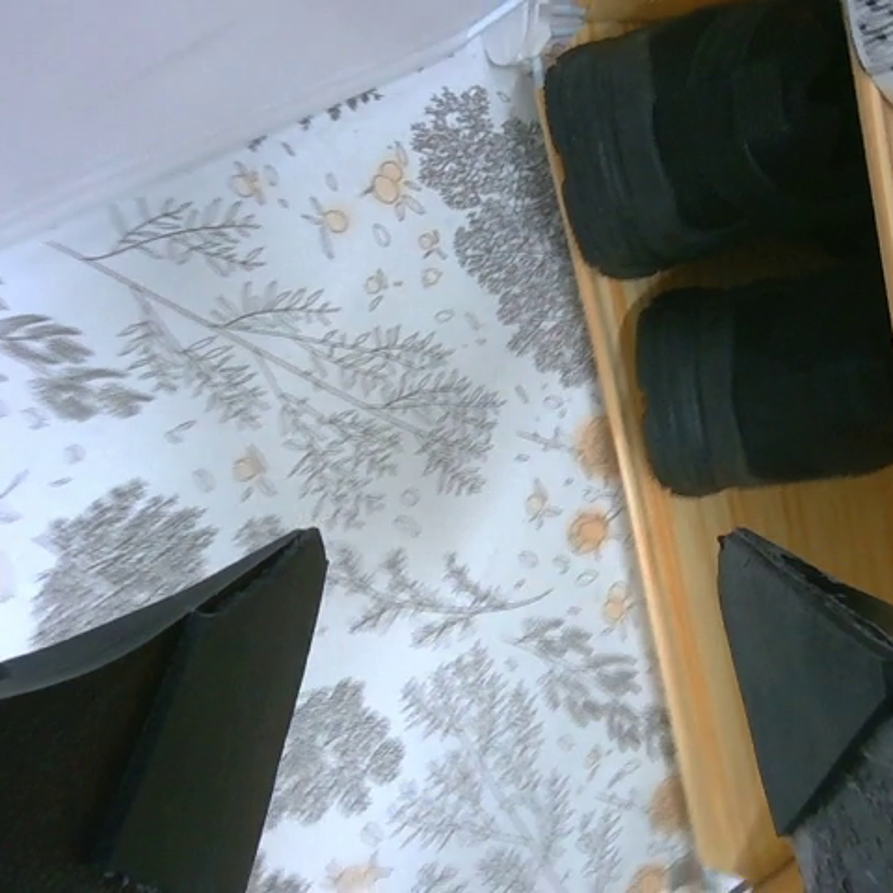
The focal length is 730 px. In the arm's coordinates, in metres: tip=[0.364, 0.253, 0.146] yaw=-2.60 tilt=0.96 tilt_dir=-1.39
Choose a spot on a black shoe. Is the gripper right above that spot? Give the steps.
Black shoe: at (704, 129)
Going straight down, the gripper lands at: (355, 504)
Error right in the picture: about 0.083 m
Error up in the picture: about 0.119 m
Picture right, in the arm's axes = (cos(yaw), sin(yaw)) = (cos(-2.60), sin(-2.60)) = (-0.857, -0.516)
Picture up, in the arm's axes = (-sin(yaw), cos(yaw)) = (0.516, -0.857)
Move = error right * picture right + error up * picture up = 0.083 * (-0.857, -0.516) + 0.119 * (0.516, -0.857) = (-0.010, -0.145) m
New position = tip + move = (0.364, 0.253) + (-0.010, -0.145) = (0.354, 0.108) m
Distance to move = sqrt((-0.010)^2 + (-0.145)^2) = 0.145 m
Lined up (within 0.02 m)? 0.145 >= 0.02, so no
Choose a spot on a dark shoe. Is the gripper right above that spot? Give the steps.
Dark shoe: at (769, 380)
Going straight down, the gripper lands at: (355, 504)
Error right in the picture: about 0.130 m
Error up in the picture: about 0.045 m
Picture right, in the arm's axes = (cos(yaw), sin(yaw)) = (cos(-2.60), sin(-2.60)) = (-0.857, -0.516)
Picture up, in the arm's axes = (-sin(yaw), cos(yaw)) = (0.516, -0.857)
Move = error right * picture right + error up * picture up = 0.130 * (-0.857, -0.516) + 0.045 * (0.516, -0.857) = (-0.088, -0.106) m
New position = tip + move = (0.364, 0.253) + (-0.088, -0.106) = (0.276, 0.147) m
Distance to move = sqrt((-0.088)^2 + (-0.106)^2) = 0.138 m
Lined up (within 0.02 m)? 0.138 >= 0.02, so no
